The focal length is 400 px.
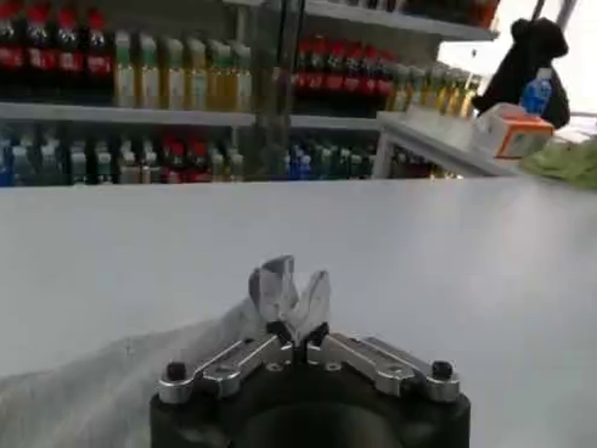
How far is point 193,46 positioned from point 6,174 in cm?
66.5

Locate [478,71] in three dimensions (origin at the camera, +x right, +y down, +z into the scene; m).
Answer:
(0.761, -0.648, 1.755)

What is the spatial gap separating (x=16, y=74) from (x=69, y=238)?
3.039 feet

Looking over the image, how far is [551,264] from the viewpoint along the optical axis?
1.720 ft

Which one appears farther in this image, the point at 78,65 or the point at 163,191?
the point at 78,65

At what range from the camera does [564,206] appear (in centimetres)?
74.8

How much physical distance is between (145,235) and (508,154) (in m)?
0.917

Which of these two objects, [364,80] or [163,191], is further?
[364,80]

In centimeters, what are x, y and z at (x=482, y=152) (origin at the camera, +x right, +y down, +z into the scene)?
(46.0, -17.9, 104.1)

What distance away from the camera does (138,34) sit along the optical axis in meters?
1.199

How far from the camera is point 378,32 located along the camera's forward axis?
175.4 centimetres

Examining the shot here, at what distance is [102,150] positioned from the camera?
1.253 m

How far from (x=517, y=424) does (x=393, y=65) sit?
1.429 metres

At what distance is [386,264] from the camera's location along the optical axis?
454 millimetres

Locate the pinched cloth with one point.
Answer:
(289, 292)

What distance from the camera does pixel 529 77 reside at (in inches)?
54.59

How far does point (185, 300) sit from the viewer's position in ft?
1.121

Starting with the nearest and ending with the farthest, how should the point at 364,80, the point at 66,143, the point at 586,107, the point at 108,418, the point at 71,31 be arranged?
the point at 108,418 < the point at 71,31 < the point at 66,143 < the point at 364,80 < the point at 586,107
